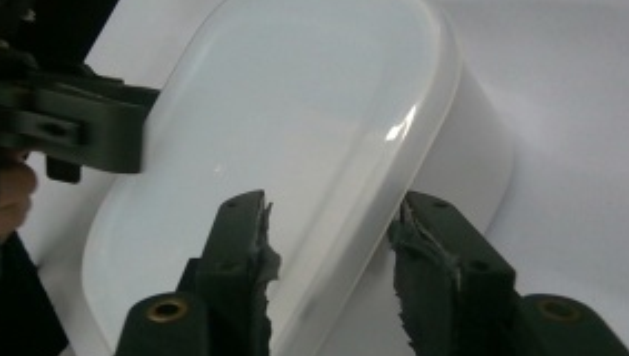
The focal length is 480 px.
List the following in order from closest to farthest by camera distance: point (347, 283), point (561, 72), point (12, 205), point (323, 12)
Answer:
point (347, 283), point (323, 12), point (561, 72), point (12, 205)

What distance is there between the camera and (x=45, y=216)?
1.200ft

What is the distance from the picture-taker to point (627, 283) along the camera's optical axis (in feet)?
0.404

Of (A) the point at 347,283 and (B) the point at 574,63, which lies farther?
(B) the point at 574,63

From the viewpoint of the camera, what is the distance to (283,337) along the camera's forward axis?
10.5cm

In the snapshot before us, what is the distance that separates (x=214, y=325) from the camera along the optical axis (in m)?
0.071

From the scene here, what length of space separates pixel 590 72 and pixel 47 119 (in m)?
0.180

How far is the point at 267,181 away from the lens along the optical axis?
127 mm

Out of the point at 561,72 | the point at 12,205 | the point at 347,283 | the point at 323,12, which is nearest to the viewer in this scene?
the point at 347,283

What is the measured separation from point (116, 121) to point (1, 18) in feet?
0.323

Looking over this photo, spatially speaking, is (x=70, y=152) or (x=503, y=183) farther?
(x=70, y=152)

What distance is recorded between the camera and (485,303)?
7.0cm

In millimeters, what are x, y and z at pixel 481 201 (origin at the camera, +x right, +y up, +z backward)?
(48, -7, -141)

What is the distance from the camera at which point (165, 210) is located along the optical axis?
152mm

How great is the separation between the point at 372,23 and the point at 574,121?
0.234 feet

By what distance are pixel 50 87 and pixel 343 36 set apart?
0.125 metres

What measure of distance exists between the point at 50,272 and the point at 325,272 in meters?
0.292

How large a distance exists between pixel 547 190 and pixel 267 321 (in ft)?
0.329

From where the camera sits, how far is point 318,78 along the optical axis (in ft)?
0.420

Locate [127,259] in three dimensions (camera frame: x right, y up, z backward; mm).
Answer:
(-62, -27, -155)

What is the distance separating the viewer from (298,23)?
0.464 ft

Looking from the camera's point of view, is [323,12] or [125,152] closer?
[323,12]

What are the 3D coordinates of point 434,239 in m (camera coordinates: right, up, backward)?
(0.019, -0.010, -0.079)
